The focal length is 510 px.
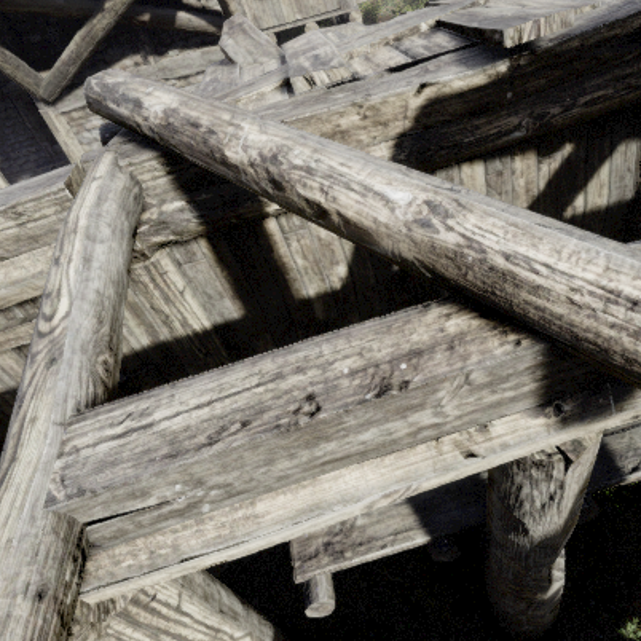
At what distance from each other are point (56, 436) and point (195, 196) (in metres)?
2.24

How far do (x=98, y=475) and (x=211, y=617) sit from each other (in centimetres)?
184

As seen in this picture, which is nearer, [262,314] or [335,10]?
[262,314]

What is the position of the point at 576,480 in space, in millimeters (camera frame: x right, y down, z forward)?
(1325, 806, 2727)

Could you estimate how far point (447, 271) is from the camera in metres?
2.01

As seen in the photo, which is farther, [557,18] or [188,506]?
[557,18]

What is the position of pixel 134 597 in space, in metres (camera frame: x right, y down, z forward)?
(-0.87, 1.27, 2.66)

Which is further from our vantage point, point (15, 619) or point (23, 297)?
point (23, 297)

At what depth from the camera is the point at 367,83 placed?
3.74 meters

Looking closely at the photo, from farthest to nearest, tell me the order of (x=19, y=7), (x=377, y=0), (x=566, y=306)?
(x=377, y=0), (x=19, y=7), (x=566, y=306)

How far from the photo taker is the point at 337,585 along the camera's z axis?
6.00 m

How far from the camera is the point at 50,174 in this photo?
154 inches

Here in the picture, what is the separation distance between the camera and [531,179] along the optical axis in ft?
14.7

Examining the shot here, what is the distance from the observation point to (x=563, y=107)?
378cm

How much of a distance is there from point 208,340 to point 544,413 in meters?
3.64

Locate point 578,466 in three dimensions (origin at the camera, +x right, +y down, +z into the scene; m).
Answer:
(1.27, 0.70, 2.58)

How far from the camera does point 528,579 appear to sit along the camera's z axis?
12.5 feet

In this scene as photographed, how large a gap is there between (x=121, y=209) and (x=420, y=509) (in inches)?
136

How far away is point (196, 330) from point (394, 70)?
9.89 feet

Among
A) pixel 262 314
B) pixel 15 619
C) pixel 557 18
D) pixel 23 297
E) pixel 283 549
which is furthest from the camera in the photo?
pixel 283 549

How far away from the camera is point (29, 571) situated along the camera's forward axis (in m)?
1.88

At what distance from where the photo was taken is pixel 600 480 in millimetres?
4417

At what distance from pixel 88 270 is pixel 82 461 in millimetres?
1143
